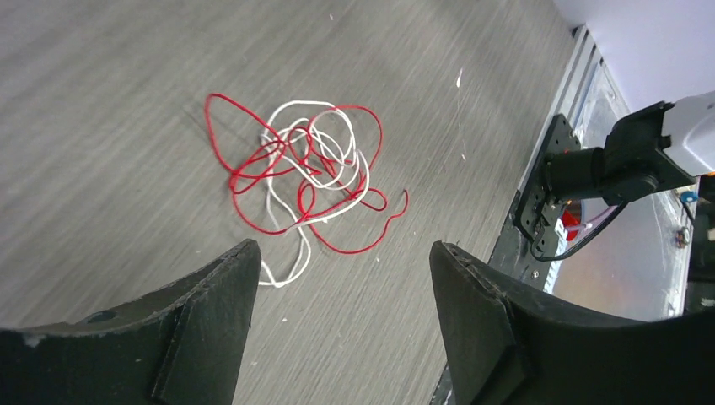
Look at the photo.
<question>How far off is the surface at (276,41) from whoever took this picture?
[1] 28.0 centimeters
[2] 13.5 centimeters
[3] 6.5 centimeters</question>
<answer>[1]</answer>
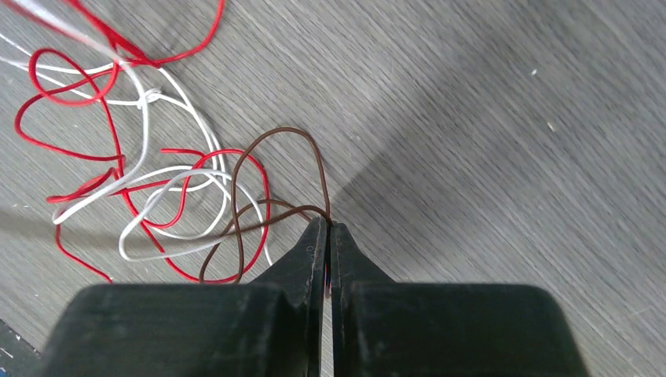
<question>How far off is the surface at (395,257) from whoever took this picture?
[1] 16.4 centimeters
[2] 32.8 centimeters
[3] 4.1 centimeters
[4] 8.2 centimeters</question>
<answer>[1]</answer>
